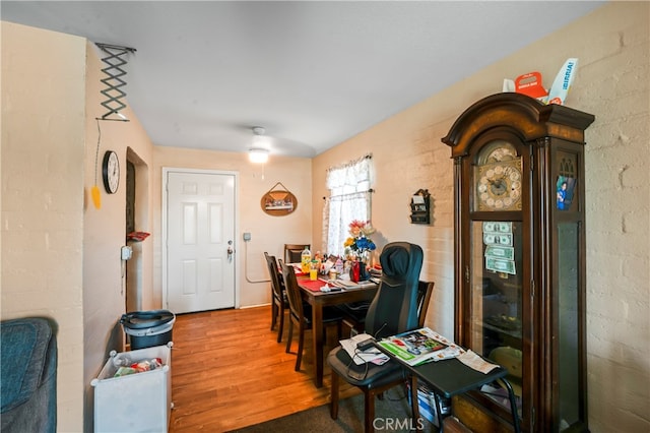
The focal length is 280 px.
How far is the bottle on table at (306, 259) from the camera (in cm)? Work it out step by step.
Opposite edges: (306, 245), (306, 273)
Actual size ≈ 31.7 cm
Size in pixels = 273 - 245 = 28 px
Depth = focal length * actual size / size in pixels = 280 * 31.7 / 28 = 317.0 cm
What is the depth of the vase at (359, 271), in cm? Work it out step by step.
Opposite edges: (356, 260), (356, 282)
Actual size ≈ 21.6 cm
Size in pixels = 282 - 260 = 22 px
Depth = focal length * actual size / size in pixels = 280 * 21.6 / 22 = 274.9 cm
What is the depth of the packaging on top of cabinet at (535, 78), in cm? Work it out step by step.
Opposite edges: (502, 91), (577, 66)
Actual size ≈ 39.8 cm
Size in pixels = sqrt((577 - 502)^2 + (91 - 66)^2) = 79 px
Depth = focal length * actual size / size in pixels = 280 * 39.8 / 79 = 141.1 cm
